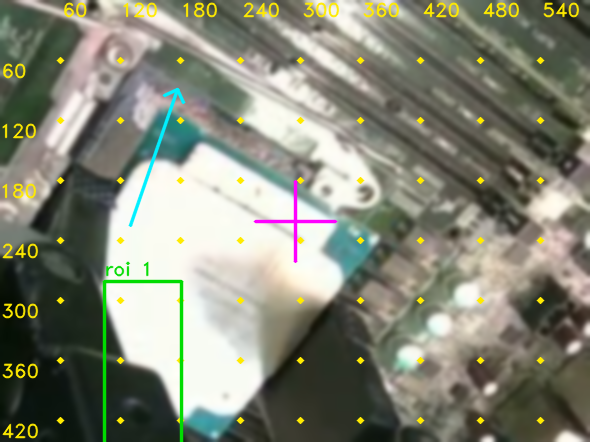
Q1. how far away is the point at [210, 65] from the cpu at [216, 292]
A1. 0.099 metres.

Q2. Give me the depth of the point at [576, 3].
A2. 0.236 metres.

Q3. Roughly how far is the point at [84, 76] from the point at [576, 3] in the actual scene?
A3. 0.129 metres.

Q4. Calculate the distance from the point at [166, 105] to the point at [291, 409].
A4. 0.111 metres.

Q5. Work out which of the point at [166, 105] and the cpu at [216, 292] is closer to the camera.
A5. The cpu at [216, 292].

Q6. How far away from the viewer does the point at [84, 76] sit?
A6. 0.222 metres.

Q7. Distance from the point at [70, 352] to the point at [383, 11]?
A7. 0.168 metres.

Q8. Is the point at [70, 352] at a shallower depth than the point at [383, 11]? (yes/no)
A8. Yes.

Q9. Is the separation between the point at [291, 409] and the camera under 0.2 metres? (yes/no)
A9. Yes.

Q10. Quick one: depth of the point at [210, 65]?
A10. 0.232 metres.

